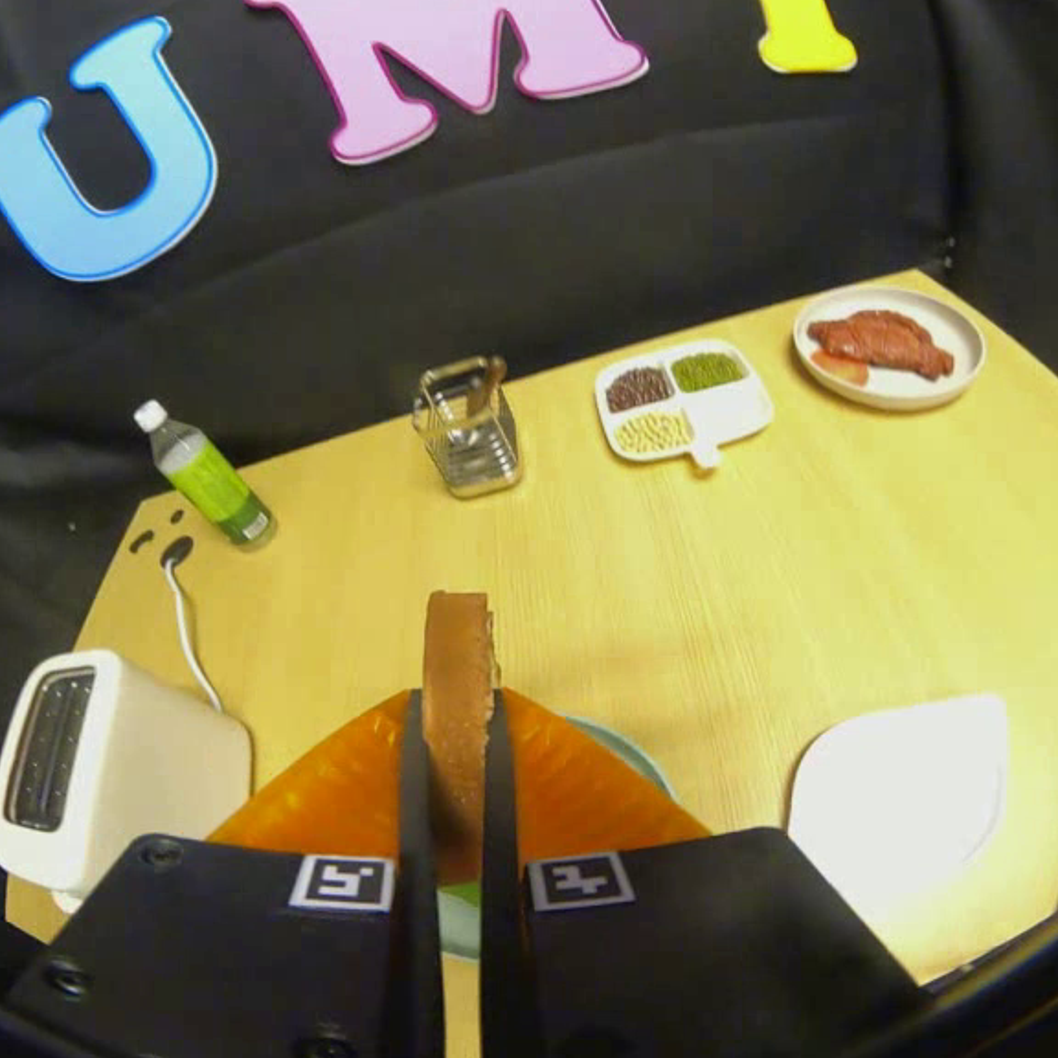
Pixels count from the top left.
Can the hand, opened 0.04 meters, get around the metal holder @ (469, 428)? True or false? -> False
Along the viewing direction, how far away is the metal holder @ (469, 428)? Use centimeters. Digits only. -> 52.6
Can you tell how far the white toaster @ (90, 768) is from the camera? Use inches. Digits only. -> 9.7
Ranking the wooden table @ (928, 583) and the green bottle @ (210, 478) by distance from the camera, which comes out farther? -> green bottle
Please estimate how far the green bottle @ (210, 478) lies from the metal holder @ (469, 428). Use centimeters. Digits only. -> 27.2
